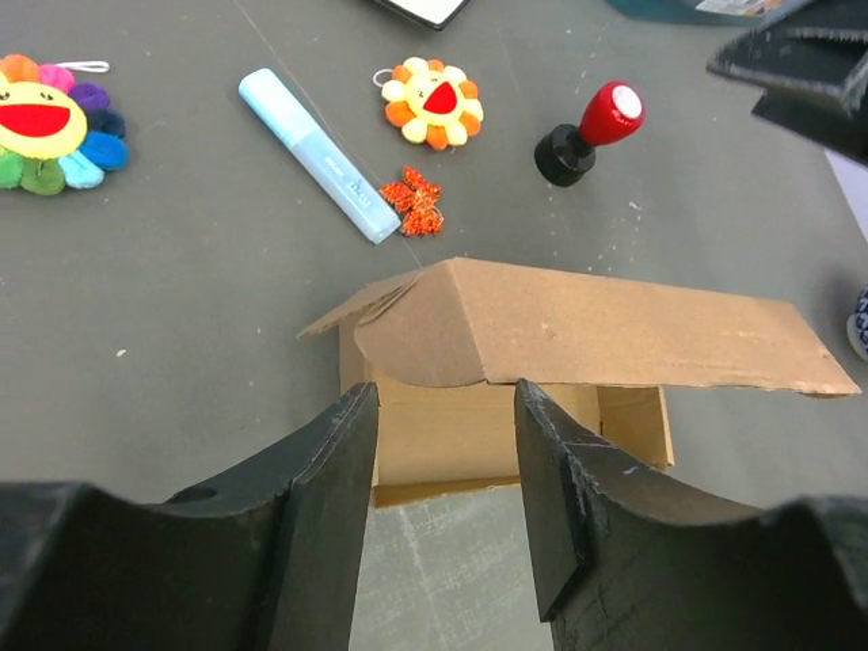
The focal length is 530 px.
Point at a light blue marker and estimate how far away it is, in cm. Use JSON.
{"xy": [319, 153], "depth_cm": 30.1}
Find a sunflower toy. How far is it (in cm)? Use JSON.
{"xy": [433, 101], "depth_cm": 34.2}
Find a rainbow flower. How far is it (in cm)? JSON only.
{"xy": [48, 120], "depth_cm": 24.4}
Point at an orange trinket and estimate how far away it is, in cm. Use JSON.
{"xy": [415, 200], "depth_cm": 32.9}
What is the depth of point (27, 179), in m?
0.238
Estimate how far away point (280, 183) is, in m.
0.303
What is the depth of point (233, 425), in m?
0.260
